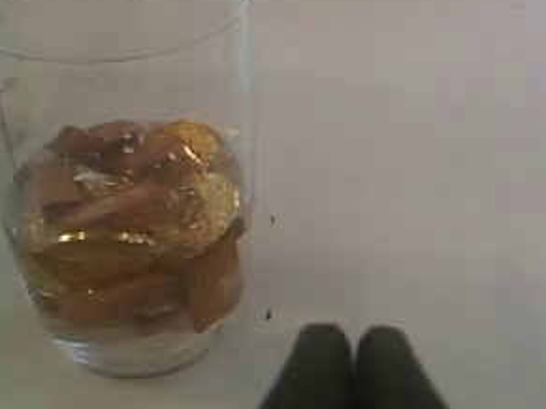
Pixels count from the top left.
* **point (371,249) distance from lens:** 396 mm
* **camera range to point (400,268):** 386 mm
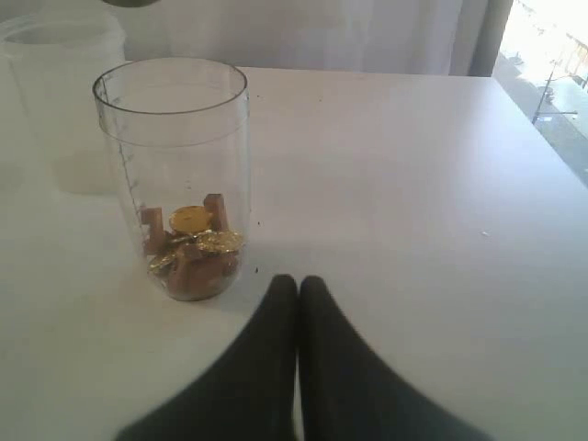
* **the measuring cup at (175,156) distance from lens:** 253 mm
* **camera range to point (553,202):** 452 mm
